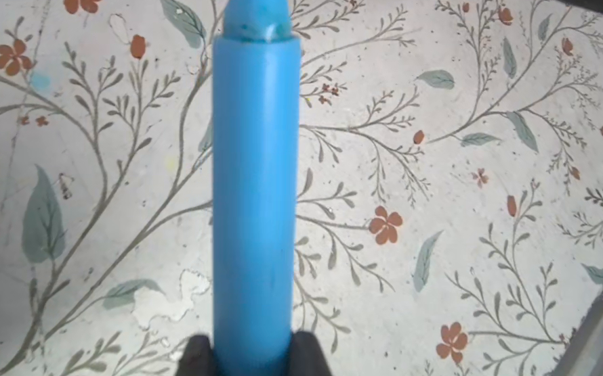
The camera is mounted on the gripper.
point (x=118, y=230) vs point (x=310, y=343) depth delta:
8 cm
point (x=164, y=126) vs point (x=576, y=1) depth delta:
4 cm
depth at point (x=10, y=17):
16 cm
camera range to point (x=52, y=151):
16 cm
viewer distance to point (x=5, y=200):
16 cm
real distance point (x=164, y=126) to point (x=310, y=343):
12 cm
